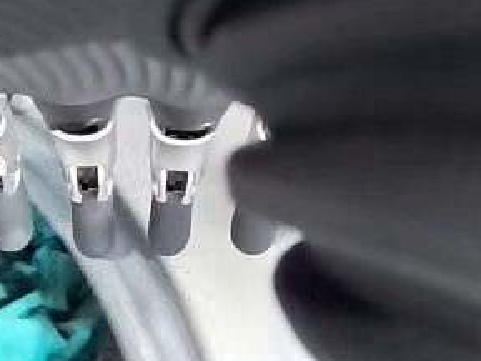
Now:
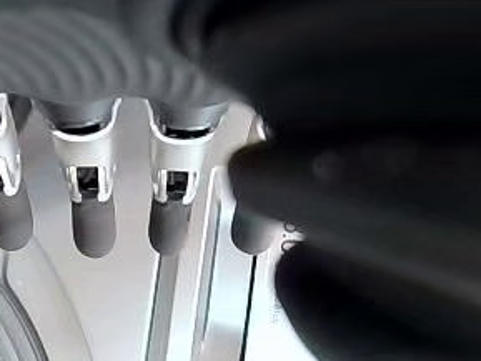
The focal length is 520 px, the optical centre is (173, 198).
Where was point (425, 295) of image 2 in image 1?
on the gripper
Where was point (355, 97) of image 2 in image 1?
on the gripper
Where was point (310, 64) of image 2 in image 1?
on the gripper
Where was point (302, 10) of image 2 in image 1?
on the gripper
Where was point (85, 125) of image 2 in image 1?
on the gripper
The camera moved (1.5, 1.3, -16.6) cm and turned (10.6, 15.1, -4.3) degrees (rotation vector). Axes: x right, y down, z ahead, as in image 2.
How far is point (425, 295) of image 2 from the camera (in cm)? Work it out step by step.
Match in image 1: it moves with the camera, so can't triangulate
Depth by eye ≈ 6.5 cm
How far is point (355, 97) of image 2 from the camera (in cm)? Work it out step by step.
Match in image 1: it moves with the camera, so can't triangulate
Depth by eye ≈ 6.2 cm
